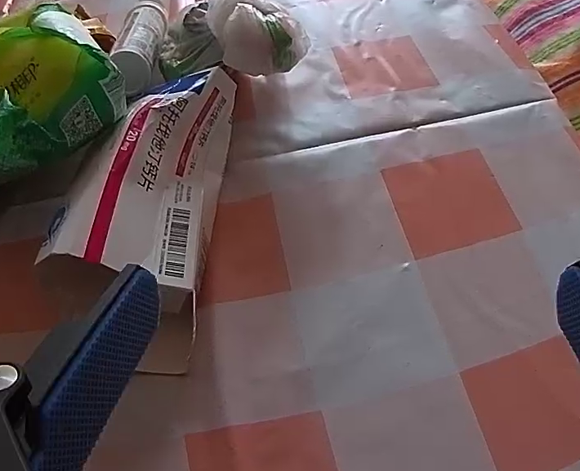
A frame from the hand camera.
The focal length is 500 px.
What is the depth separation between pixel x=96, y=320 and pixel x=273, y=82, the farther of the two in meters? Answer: 0.21
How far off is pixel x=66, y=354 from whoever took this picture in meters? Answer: 0.08
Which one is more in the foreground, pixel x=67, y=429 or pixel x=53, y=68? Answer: pixel x=67, y=429
